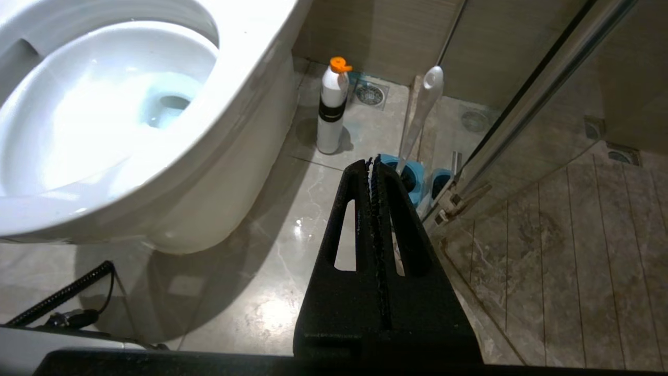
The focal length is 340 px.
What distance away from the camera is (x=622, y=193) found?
0.913 meters

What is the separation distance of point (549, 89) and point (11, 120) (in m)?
0.649

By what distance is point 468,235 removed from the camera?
790 millimetres

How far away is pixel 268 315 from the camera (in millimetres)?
685

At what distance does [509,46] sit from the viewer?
32.27 inches

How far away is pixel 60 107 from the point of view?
517 mm

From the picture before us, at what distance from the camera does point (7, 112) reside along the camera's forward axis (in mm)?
452

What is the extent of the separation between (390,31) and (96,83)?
2.270 feet

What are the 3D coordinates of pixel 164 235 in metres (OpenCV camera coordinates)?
(-0.320, 0.087, 0.623)

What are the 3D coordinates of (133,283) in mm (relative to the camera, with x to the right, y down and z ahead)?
(-420, 196, 690)

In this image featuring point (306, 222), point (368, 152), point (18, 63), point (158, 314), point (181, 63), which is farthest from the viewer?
point (368, 152)

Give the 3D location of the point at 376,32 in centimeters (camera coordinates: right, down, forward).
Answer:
(11.2, -42.9, 91.1)

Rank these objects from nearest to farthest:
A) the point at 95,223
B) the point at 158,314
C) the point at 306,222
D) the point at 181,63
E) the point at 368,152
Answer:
the point at 95,223 → the point at 181,63 → the point at 158,314 → the point at 306,222 → the point at 368,152

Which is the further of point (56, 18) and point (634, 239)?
point (634, 239)

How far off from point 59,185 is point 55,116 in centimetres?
12.4

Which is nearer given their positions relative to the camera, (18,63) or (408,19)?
(18,63)

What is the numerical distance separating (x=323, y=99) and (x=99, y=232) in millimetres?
489

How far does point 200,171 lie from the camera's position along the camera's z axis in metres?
0.448

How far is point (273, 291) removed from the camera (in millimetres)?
709

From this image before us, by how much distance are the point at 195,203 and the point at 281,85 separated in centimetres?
34.2

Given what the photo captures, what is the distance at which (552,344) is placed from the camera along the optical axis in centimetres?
68.8

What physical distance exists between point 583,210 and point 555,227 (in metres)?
0.114

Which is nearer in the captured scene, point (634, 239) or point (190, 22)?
point (190, 22)
